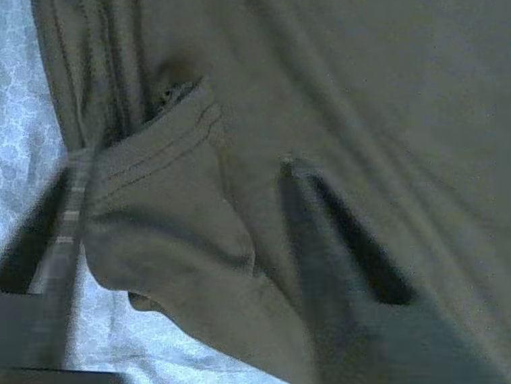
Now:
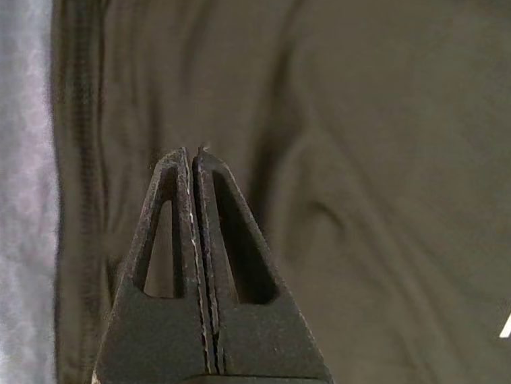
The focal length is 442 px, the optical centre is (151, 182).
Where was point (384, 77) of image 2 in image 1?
[378, 1]
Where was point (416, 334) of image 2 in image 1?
[436, 273]
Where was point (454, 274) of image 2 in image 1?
[476, 208]
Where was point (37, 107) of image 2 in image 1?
[19, 63]
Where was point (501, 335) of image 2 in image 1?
out of view
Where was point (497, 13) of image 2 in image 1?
out of view
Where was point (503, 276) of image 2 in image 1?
out of view
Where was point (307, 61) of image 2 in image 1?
out of view
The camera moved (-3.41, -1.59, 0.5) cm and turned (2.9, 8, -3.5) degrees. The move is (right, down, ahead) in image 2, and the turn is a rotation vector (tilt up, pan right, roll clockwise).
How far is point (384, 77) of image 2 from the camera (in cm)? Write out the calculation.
Same point in image 1: (378, 1)
Lens distortion: small
With the camera's turn undone = (378, 1) rotated by (-2.9, -8, 3.5) degrees = (311, 48)
Disparity in x = 311 - 384 = -73 px
Pixels from centre = 311 - 151 = 160 px
Depth = (focal length · move right - pixels from centre · move ahead) / disparity = (442 · (-3.41) - 160 · 0.5) / (-73) = (-1507.22 - 80) / (-73) = -1587.22 / (-73) = 21.7 cm
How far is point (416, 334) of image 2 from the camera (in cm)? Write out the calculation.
Same point in image 1: (436, 273)
Lens distortion: small
With the camera's turn undone = (436, 273) rotated by (-2.9, -8, 3.5) degrees = (352, 303)
Disparity in x = 352 - 416 = -64 px
Pixels from centre = 352 - 151 = 201 px
Depth = (focal length · move right - pixels from centre · move ahead) / disparity = (442 · (-3.41) - 201 · 0.5) / (-64) = (-1507.22 - 100.5) / (-64) = -1607.72 / (-64) = 25.1 cm
